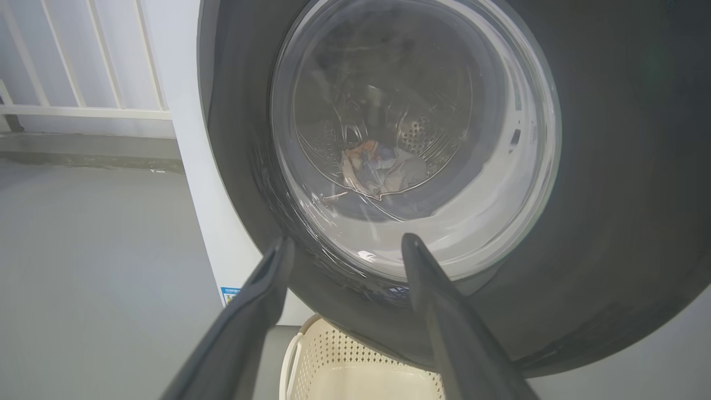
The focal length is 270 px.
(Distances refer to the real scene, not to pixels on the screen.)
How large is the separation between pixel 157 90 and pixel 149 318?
2.167 feet

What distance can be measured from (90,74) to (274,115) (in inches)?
35.11

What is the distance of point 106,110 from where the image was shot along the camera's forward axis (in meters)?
0.868

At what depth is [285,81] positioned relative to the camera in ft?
1.090

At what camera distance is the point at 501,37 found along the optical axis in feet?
1.039

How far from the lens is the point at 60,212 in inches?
29.51

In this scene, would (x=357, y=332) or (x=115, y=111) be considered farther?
(x=115, y=111)

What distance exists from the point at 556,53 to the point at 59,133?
1.464 meters

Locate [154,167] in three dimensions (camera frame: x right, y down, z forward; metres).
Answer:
(-0.677, -0.086, 0.900)

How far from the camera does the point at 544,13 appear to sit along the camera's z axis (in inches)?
10.98

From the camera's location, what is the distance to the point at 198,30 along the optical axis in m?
0.294

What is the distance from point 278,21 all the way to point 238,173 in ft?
0.614

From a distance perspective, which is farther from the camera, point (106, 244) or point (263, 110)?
point (106, 244)

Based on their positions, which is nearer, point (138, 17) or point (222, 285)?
point (222, 285)

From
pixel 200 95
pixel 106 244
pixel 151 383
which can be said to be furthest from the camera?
pixel 106 244

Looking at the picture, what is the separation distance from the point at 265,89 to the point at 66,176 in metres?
1.000

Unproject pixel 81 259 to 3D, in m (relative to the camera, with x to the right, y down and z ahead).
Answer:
(-0.704, 0.171, 0.665)

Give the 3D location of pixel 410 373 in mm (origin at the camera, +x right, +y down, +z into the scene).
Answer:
(106, 349, 521)

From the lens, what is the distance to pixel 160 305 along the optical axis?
613mm

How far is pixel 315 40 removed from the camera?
1.057ft

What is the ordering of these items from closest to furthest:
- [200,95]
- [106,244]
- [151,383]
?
[200,95] → [151,383] → [106,244]

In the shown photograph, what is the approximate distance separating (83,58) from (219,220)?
82.8 cm

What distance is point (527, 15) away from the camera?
0.928 feet
